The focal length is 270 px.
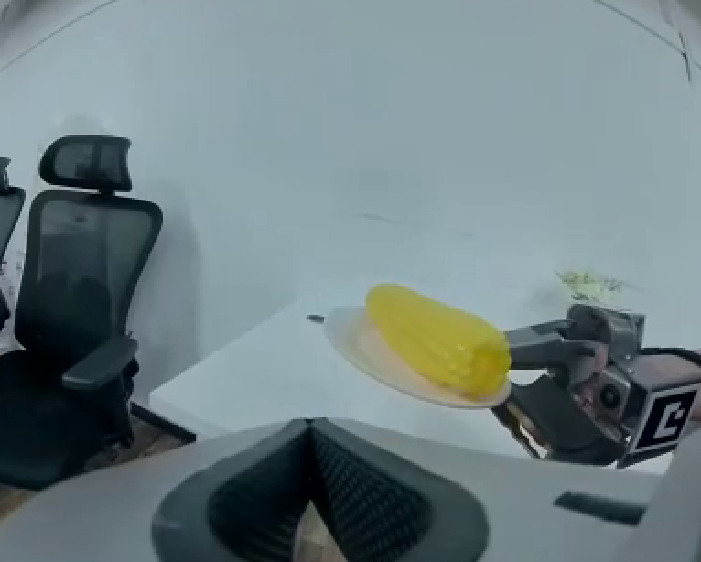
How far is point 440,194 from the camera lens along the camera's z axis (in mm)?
815

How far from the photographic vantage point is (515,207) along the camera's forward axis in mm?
796

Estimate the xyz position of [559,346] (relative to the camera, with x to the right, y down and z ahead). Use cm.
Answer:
(17.3, 5.2, 20.3)

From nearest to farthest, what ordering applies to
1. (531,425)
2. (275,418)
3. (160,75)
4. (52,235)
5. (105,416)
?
(531,425)
(275,418)
(105,416)
(52,235)
(160,75)

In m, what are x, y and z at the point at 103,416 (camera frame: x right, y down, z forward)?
(-0.652, 0.373, 0.518)

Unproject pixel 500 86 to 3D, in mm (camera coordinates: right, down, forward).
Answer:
(501, -615, 753)

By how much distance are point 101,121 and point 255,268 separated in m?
1.131

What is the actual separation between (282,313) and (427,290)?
44.1 cm

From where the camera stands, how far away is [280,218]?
87.2 cm

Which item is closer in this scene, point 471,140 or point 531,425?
point 531,425

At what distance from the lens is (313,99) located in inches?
32.14

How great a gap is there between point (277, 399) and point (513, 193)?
86.0cm

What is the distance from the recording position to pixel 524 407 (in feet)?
0.651

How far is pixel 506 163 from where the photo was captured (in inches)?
30.82

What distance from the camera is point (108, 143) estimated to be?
2.070ft

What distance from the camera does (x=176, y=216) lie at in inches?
35.85

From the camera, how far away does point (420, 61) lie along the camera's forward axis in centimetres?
76.8

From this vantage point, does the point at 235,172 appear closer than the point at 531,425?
No

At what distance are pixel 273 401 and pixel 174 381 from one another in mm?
145

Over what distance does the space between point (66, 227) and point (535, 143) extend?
1.589m

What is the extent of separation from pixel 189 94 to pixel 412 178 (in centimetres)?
91.2

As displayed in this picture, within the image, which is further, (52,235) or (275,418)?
(52,235)

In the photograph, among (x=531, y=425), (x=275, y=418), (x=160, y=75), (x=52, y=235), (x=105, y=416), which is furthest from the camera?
(x=160, y=75)
